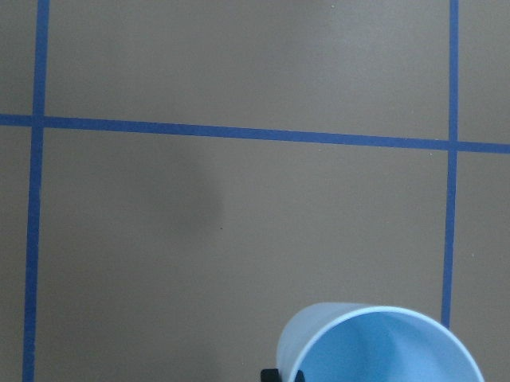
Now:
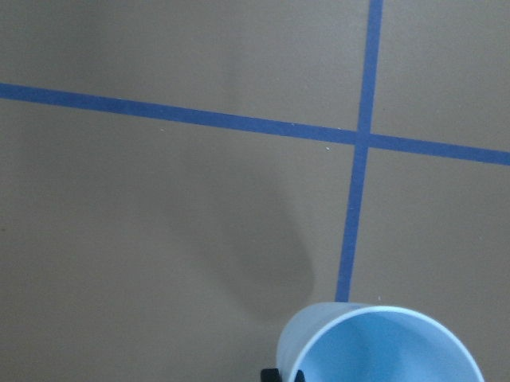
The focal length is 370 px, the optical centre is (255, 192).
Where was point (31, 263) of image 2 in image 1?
[265, 244]
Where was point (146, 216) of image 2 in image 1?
[333, 207]
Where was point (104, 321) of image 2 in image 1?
[313, 278]
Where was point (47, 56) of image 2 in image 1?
[264, 108]
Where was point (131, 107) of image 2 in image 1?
[319, 137]
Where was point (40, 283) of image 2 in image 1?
[271, 257]
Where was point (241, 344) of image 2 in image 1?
[398, 287]
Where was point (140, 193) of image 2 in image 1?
[329, 193]
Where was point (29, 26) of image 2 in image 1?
[251, 89]
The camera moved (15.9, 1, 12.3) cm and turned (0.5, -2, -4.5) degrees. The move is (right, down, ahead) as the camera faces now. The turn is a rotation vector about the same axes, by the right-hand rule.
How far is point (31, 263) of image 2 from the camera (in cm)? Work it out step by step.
In image 1: (265, 244)
Lens distortion: small
Without the rotation = (265, 244) rotated by (-0.5, 2, 4.5) degrees = (274, 249)
Shift in x = 274 - 31 = 243 px
Pixels from centre = 274 - 255 = 19 px
Depth = (focal length · move right - pixels from centre · move ahead) / shift = (370 · 15.9 - 19 · 12.3) / 243 = (5883 - 233.7) / 243 = 5649.3 / 243 = 23.2 cm
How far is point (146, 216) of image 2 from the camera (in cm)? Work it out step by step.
In image 1: (333, 207)
Lens distortion: small
Without the rotation = (333, 207) rotated by (-0.5, 2, 4.5) degrees = (345, 217)
Shift in x = 345 - 146 = 199 px
Pixels from centre = 345 - 255 = 90 px
Depth = (focal length · move right - pixels from centre · move ahead) / shift = (370 · 15.9 - 90 · 12.3) / 199 = (5883 - 1107) / 199 = 4776 / 199 = 24.0 cm
